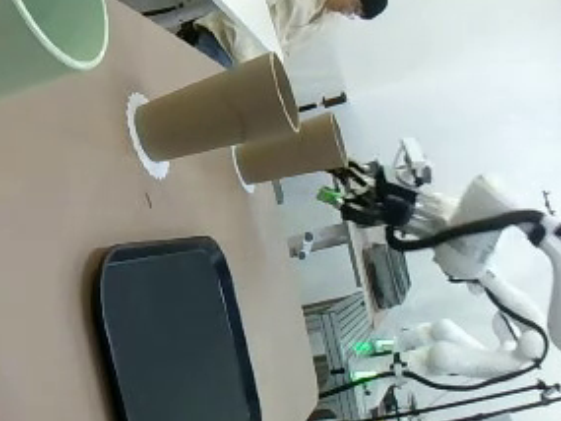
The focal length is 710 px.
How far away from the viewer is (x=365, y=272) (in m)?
2.592

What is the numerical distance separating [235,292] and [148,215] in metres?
0.256

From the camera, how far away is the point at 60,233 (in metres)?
0.528

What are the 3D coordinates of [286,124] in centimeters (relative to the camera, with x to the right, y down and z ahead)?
(0.8, -8.7, 73.0)

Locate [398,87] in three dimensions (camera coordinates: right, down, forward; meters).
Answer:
(0.639, -0.653, 3.753)

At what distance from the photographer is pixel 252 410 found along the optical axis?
852mm

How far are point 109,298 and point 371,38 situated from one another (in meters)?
3.440

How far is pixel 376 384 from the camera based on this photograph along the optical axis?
2.665 meters

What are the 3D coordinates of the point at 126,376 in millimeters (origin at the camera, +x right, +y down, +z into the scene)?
(-125, 137, 569)

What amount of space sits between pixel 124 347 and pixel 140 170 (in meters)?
0.211

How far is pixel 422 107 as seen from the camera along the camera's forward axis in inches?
146.88

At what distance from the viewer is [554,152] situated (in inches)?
143.11

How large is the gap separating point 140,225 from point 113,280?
10.7 centimetres

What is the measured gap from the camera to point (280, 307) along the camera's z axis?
113.6cm

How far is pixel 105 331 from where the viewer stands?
539 millimetres

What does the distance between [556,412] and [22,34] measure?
10.717 ft

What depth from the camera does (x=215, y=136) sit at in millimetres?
739
